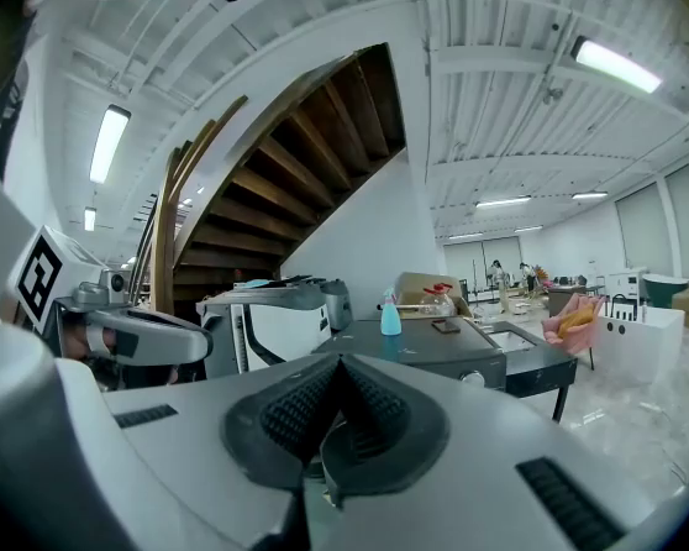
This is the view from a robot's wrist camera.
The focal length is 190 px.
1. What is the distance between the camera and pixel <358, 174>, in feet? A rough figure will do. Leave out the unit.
6
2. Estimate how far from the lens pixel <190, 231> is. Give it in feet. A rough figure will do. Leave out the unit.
4
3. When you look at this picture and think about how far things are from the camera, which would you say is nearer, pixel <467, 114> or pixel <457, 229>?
pixel <467, 114>
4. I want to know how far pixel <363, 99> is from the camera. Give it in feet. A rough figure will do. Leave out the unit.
3
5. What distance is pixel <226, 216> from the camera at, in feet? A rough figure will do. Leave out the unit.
4
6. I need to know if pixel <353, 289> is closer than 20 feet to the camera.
yes
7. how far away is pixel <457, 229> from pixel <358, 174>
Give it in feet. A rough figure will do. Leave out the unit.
14
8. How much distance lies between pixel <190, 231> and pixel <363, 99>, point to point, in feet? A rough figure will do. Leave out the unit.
5
